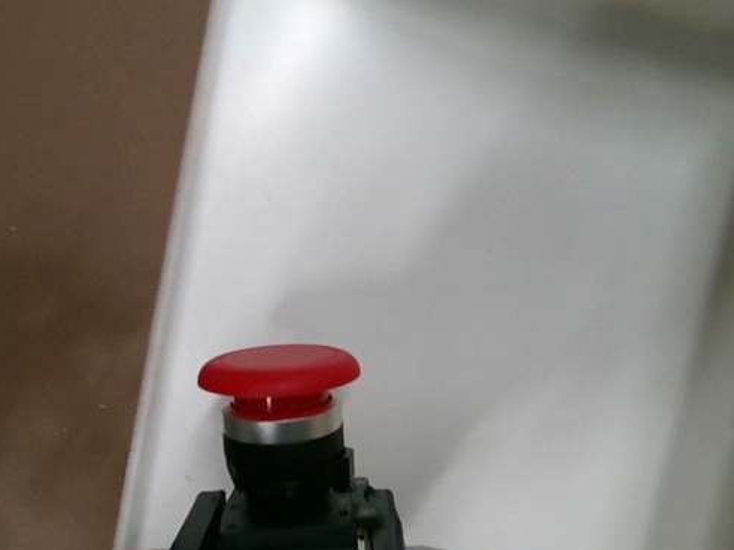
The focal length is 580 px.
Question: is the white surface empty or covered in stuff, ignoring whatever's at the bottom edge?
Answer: The white surface is empty apart from some shadows.

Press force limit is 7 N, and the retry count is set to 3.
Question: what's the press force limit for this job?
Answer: The press force limit is 7 N.

Question: Please report the distance between the lens and pixel (513, 124). Tell me briefly.
Answer: Approximately 11.4 inches.

Question: please estimate depth for the button at (281, 430)
Tell me briefly.
Answer: The button at (281, 430) sits about 5.0 inches away.

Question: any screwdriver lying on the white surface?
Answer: No, there isn't one.

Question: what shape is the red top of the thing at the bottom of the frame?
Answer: It's a round, flattened mushroom-like cap.

